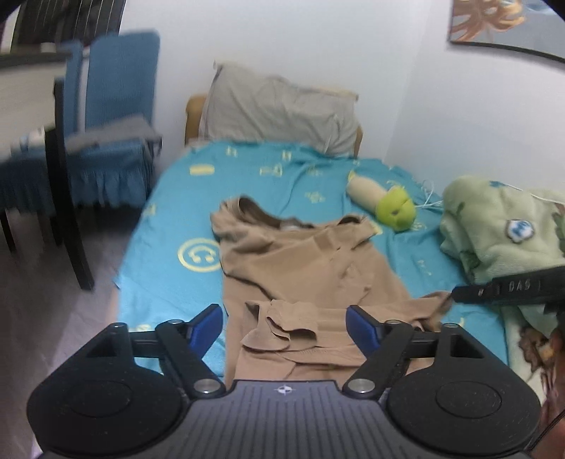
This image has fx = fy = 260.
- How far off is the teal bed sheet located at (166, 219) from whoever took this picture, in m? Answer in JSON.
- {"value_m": 0.451}
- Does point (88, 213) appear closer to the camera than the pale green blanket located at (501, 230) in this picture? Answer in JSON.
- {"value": false}
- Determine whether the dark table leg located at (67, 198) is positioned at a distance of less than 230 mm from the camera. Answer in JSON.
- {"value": false}
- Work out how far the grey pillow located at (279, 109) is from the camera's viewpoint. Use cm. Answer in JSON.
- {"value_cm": 95.0}
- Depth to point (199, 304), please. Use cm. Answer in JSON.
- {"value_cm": 29.7}
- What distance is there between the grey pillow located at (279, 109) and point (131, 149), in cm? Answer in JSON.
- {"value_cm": 58.6}
